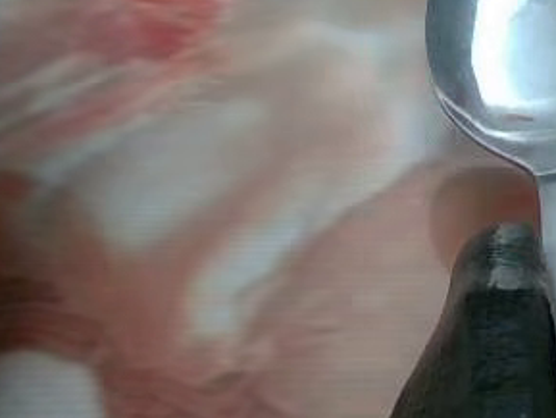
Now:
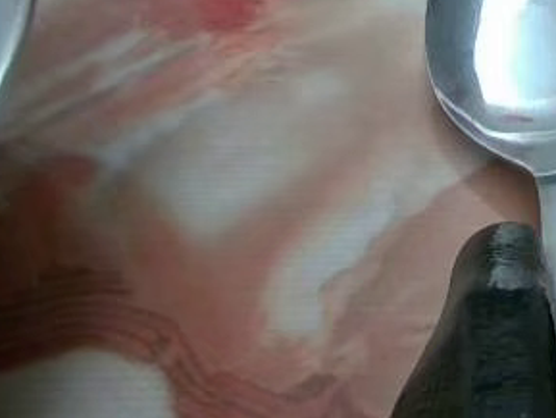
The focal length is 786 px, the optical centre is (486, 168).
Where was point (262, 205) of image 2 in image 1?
[185, 220]
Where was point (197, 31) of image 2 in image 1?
[129, 58]
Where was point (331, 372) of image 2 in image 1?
[243, 368]
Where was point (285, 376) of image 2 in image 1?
[201, 372]
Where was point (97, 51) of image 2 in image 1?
[33, 74]
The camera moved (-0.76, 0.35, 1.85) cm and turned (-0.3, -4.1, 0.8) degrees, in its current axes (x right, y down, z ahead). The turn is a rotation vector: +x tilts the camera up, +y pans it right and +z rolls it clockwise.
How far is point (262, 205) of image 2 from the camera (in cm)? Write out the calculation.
In image 1: (185, 220)
Lens distortion: small
Without the rotation = (185, 220) rotated by (0.3, 4.1, -0.8) degrees = (249, 218)
Parallax in x = 249 - 262 = -13 px
Pixels from centre = 249 - 486 = -237 px
Depth = (focal length · move right - pixels from centre · move ahead) / parallax = (786 · (-0.76) - (-237) · 1.85) / (-13) = (-597.36 - (-438.45)) / (-13) = -158.91 / (-13) = 12.2 cm
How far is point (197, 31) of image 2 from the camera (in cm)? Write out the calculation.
In image 1: (129, 58)
Lens distortion: small
Without the rotation = (129, 58) rotated by (0.3, 4.1, -0.8) degrees = (193, 62)
Parallax in y = 62 - 31 = 31 px
Pixels from centre = 62 - 168 = -106 px
Depth = (focal length · move down - pixels from centre · move ahead) / parallax = (786 · 0.35 - (-106) · 1.85) / 31 = (275.1 - (-196.1)) / 31 = 471.2 / 31 = 15.2 cm
